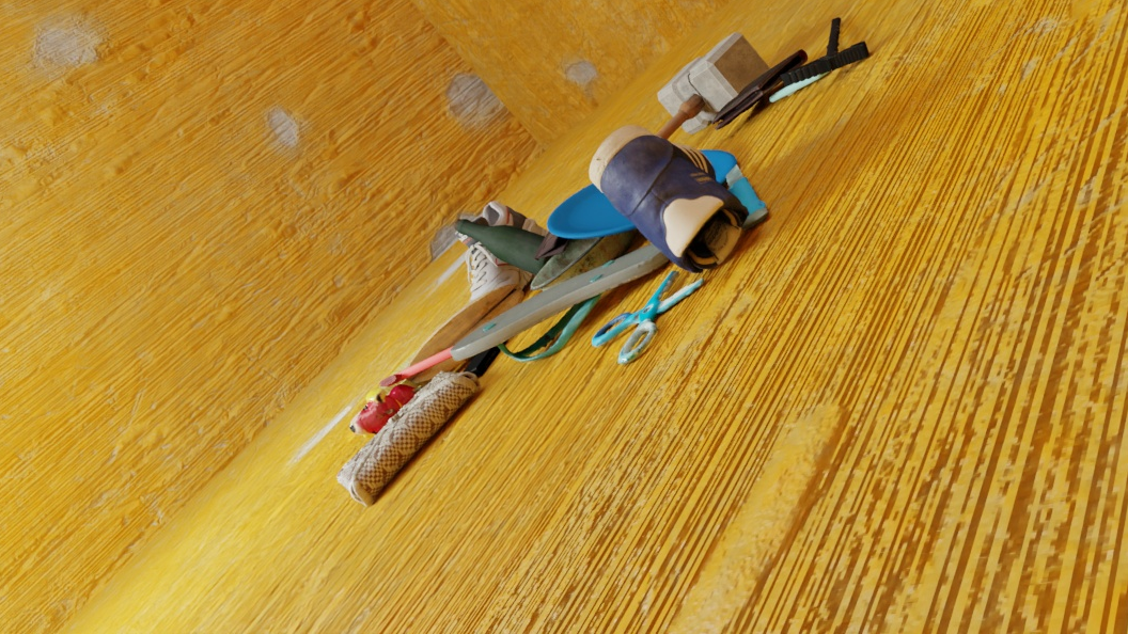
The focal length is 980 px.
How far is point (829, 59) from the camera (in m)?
1.194
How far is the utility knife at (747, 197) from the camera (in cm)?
93.2
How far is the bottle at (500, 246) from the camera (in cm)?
139.4
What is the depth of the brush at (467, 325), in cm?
132.8
